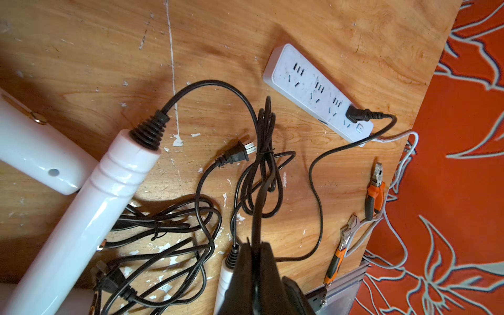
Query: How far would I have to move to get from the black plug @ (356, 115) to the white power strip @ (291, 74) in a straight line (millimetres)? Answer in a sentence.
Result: The Euclidean distance from the black plug @ (356, 115) to the white power strip @ (291, 74) measures 125 millimetres.
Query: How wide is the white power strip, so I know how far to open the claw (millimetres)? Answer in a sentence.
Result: The width across the white power strip works out to 51 millimetres.
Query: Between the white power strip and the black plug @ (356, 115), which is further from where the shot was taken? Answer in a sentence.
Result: As for the black plug @ (356, 115) and the white power strip, the farther away is the black plug.
